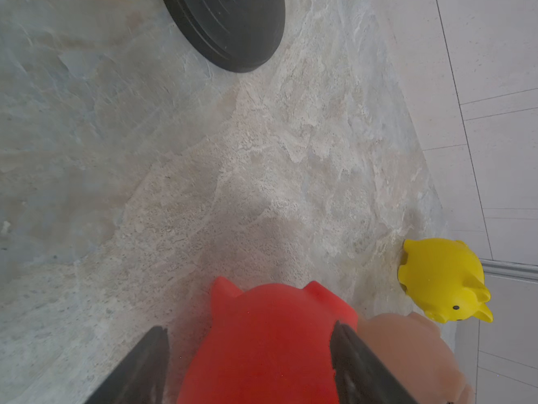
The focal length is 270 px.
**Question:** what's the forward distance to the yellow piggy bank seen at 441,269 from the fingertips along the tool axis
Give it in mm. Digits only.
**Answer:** 232

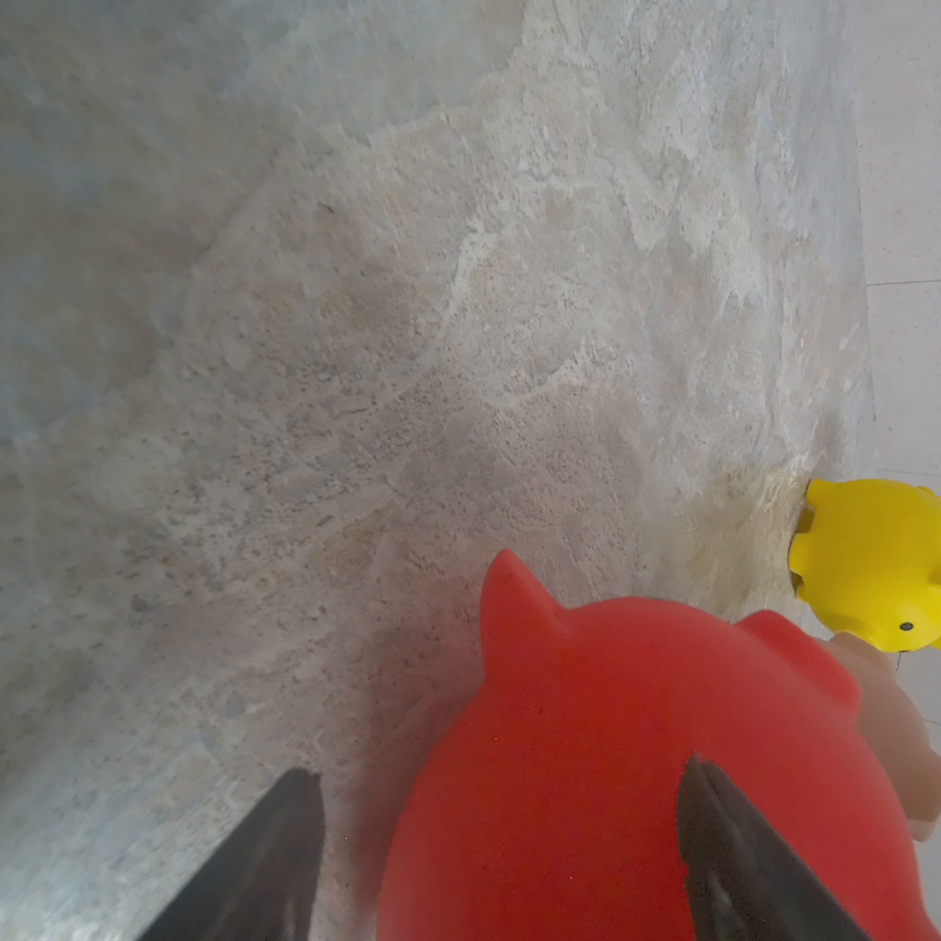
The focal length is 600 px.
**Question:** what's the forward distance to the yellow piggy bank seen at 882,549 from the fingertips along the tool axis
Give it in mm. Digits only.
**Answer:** 262

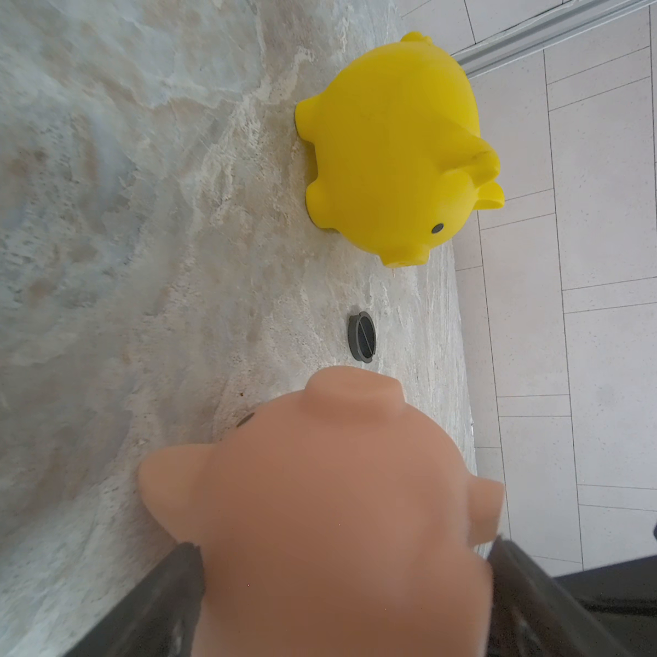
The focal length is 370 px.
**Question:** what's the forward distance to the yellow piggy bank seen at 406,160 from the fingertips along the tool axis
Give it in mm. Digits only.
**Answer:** 155

